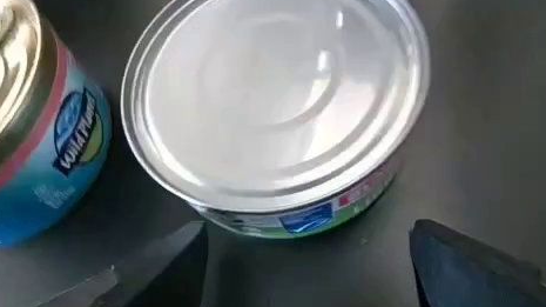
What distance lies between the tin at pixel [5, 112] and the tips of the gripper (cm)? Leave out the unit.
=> 9.0
